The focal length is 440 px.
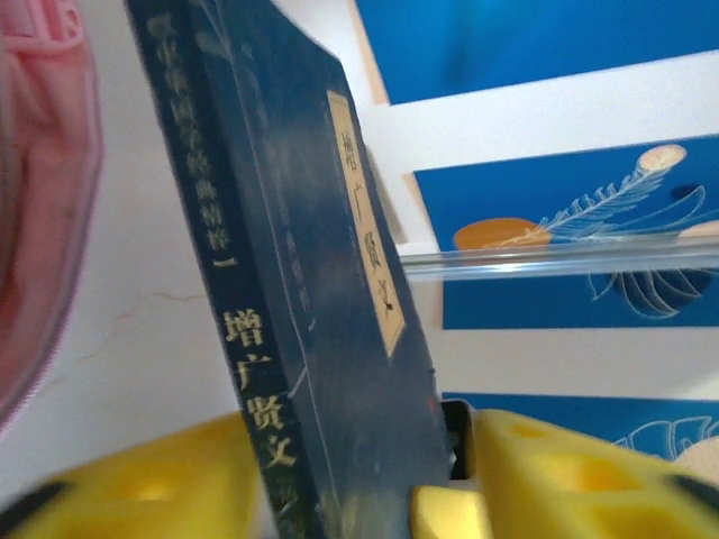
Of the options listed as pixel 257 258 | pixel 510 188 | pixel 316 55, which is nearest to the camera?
pixel 257 258

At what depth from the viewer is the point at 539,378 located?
724 mm

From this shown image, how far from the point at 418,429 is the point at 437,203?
1.772ft

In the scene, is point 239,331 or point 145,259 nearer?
point 239,331

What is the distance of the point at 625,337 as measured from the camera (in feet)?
2.334

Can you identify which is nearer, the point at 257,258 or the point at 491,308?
the point at 257,258

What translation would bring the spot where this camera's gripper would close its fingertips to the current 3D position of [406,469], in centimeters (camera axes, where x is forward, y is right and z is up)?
(4.7, 1.3, -3.0)

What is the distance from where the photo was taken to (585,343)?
72.6 centimetres

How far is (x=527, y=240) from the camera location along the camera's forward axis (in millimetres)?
760

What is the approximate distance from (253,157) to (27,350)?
0.134 m

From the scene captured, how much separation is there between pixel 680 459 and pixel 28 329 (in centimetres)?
78.6

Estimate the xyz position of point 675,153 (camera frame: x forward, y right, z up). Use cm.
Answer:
(53.5, 38.6, 14.1)

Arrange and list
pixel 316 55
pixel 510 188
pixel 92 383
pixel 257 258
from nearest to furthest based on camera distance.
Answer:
pixel 257 258 < pixel 316 55 < pixel 92 383 < pixel 510 188

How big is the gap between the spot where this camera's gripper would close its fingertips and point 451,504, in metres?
0.079

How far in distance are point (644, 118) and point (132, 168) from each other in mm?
519

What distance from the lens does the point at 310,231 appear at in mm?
93

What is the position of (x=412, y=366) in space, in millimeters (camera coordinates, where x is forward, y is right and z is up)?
(180, 21, -40)

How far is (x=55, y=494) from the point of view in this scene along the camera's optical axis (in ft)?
0.202

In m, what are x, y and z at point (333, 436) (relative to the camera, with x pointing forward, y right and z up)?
(0.084, -0.005, -0.032)

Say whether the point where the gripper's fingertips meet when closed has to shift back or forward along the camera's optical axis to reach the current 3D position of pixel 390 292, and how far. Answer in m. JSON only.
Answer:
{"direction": "forward", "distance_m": 0.074}

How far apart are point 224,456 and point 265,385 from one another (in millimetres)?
16

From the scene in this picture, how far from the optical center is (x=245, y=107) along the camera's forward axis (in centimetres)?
7.2

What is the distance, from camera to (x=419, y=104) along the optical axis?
49.8cm

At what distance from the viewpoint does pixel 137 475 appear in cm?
7.1

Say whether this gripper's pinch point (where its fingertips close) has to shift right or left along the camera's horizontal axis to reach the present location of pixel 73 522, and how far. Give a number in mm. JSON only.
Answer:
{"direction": "left", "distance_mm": 39}

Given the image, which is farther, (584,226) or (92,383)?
(584,226)

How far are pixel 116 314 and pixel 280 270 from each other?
0.835ft
